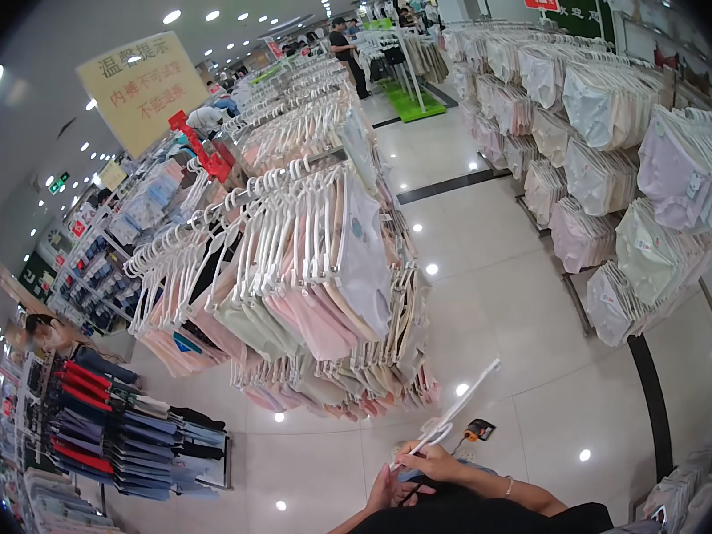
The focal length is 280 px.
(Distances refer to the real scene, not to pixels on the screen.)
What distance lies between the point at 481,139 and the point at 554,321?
1.31 metres

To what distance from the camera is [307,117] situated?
2.073ft

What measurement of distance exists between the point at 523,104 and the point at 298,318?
4.938 ft

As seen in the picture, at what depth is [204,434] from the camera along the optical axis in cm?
104.3

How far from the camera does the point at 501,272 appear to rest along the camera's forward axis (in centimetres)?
148.2

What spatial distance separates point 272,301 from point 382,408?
773 millimetres

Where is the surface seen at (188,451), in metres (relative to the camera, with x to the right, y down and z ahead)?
(-0.830, 0.898, 0.925)

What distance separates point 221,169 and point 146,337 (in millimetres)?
381

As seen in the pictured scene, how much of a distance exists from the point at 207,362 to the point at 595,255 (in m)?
1.48

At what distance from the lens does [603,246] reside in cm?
84.0

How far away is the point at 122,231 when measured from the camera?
1514mm

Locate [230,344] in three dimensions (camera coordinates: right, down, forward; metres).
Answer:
(-0.215, 0.131, 0.421)

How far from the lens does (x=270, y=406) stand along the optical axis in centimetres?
68.3

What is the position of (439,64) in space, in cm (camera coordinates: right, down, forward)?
(88.7, -216.8, 223.4)

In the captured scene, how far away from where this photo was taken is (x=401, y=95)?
3165mm

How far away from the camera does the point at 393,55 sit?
7.182 feet

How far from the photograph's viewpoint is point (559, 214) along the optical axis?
1.03 m

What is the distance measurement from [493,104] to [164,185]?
2.25 m
